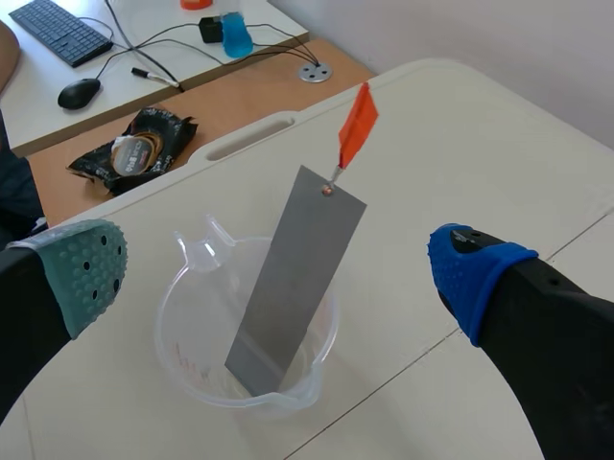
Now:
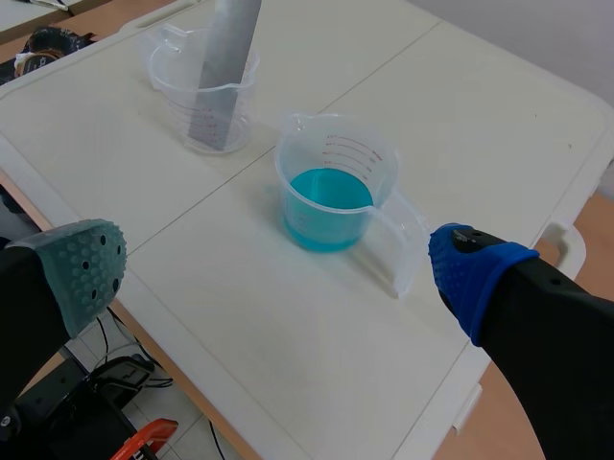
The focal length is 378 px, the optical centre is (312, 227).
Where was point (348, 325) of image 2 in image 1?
out of view
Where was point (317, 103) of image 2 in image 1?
[430, 326]
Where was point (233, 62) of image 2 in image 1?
[297, 304]
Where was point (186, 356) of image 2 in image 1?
out of view
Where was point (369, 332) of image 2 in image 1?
out of view
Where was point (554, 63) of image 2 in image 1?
out of view
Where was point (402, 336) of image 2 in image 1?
out of view
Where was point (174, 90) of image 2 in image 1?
[180, 379]
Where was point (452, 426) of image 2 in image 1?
out of view
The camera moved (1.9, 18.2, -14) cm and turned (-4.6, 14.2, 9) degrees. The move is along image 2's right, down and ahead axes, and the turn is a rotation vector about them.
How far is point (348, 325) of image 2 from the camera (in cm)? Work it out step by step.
Match in image 1: out of view, so can't triangulate
Depth ≈ 29.8 cm
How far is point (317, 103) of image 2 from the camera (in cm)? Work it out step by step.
Match in image 1: (430, 326)
Lens distortion: small
Corrected for the turn = (430, 326) rotated by (4.6, -14.2, -9) degrees = (343, 279)
Disparity in y = 279 - 103 = 176 px
Pixels from centre = 279 - 227 = 52 px
Depth = (focal length × move down - pixels from centre × move ahead) / disparity = (378 × 18.2 - 52 × (-14)) / 176 = (6879.6 - (-728)) / 176 = 7607.6 / 176 = 43.2 cm
